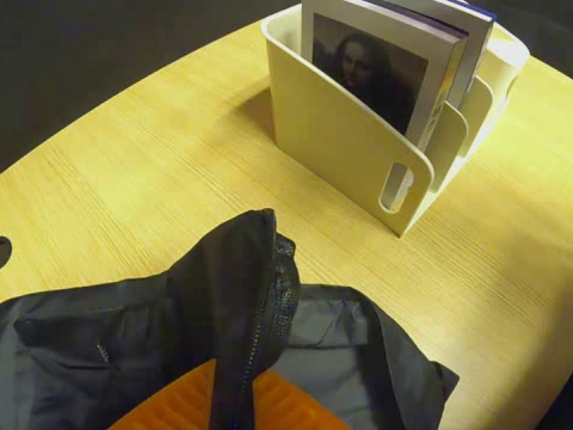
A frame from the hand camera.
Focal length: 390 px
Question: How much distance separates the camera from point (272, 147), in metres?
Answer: 0.52 meters, roughly.

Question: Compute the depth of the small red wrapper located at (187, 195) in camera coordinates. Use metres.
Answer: I don't see the small red wrapper anywhere in the frame.

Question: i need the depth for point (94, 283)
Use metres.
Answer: Its depth is about 0.40 meters.

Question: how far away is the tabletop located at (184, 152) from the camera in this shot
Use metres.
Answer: Estimated at 0.51 meters.

